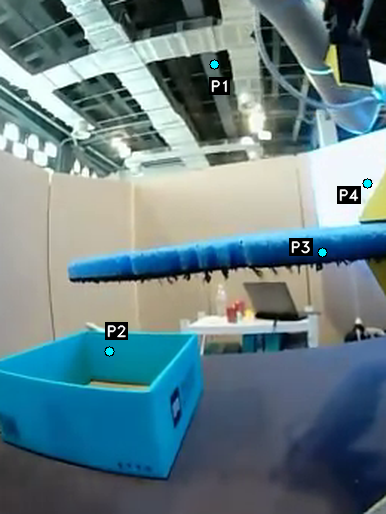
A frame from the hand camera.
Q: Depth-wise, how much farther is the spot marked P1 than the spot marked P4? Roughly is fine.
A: 3.4 m.
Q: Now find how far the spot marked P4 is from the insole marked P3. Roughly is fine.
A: Roughly 2.0 m in a straight line.
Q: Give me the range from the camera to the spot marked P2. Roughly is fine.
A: Roughly 0.8 m from the viewpoint.
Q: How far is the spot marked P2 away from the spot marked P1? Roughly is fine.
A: Just about 5.8 m.
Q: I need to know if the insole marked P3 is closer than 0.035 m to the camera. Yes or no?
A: no
